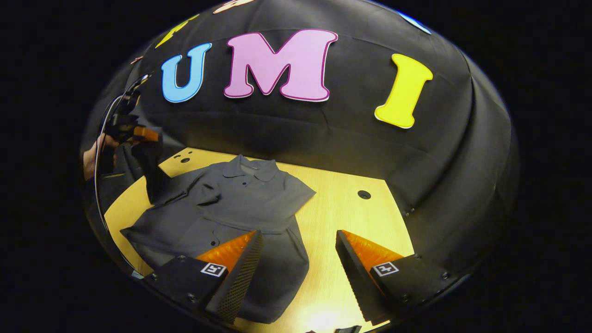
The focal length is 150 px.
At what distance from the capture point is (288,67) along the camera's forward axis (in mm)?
341

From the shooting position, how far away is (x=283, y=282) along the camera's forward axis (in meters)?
0.228

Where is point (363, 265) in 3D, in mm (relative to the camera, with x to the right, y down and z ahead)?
(46, 75, 75)

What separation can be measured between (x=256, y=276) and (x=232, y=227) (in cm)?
16.1

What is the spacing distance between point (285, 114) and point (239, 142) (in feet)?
0.859

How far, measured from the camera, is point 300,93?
1.317ft

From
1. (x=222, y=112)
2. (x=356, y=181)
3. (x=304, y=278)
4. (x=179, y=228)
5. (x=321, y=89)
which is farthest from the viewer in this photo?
(x=356, y=181)

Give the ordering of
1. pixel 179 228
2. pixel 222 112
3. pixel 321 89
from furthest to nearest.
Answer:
pixel 222 112, pixel 321 89, pixel 179 228

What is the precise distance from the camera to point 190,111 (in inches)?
19.28

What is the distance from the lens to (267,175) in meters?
0.577

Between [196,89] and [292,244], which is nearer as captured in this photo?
[292,244]

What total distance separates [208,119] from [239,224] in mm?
503

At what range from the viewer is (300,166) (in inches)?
26.27

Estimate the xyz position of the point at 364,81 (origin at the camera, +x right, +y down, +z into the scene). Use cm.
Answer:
(20.2, -30.5, 33.6)

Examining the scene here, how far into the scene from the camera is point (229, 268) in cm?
7.2

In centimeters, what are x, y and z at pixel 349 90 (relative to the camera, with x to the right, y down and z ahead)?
(15.9, -27.6, 37.1)

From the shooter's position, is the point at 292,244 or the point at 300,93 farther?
the point at 300,93

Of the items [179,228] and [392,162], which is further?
[392,162]

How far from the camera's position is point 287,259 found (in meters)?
0.286

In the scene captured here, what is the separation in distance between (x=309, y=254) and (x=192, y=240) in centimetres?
30.5

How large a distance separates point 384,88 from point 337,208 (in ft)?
1.546

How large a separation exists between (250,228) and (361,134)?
48.8 centimetres

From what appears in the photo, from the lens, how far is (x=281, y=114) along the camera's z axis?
1.552ft
